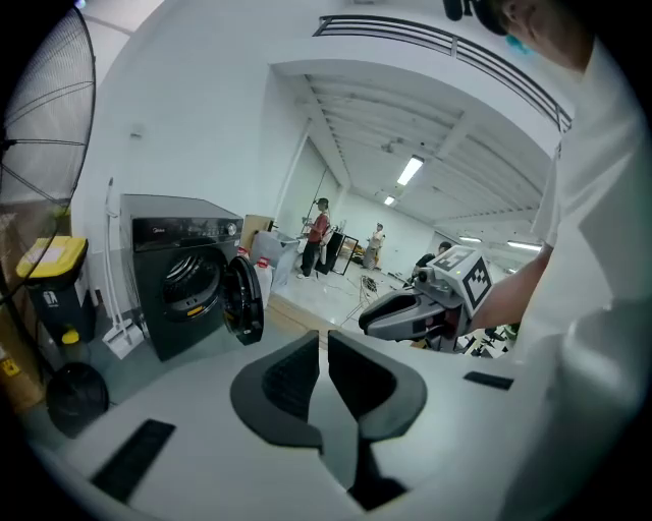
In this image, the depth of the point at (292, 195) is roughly 2.90 m.
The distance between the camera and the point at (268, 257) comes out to 2.07 m.
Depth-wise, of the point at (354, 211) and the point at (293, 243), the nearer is the point at (293, 243).
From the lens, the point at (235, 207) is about 1.61 m away.
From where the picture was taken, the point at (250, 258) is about 2.14 m away.
